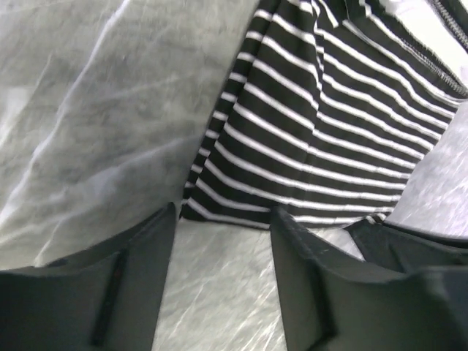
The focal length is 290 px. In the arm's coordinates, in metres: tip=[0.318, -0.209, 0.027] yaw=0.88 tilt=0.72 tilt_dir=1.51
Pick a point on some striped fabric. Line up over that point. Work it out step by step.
Striped fabric: pixel (333, 104)
Going straight down, the gripper lands at: (221, 211)
Gap right in the picture ≈ 0.070 m
Gap up in the picture ≈ 0.047 m
Picture right, in the arm's axes = (cos(yaw), sin(yaw)) = (cos(0.88), sin(0.88)) = (0.637, 0.771)
Picture up, in the arm's axes = (-sin(yaw), cos(yaw)) = (-0.771, 0.637)
Move = gap right × picture right + gap up × picture up = 0.070 × (0.637, 0.771) + 0.047 × (-0.771, 0.637) = (0.008, 0.084) m
Goal = tip + move = (0.318, -0.209) + (0.008, 0.084) = (0.326, -0.125) m
Distance to move = √(0.008² + 0.084²) = 0.084 m
Already lined up (within 0.02 m)? 0.084 ≥ 0.02, so no
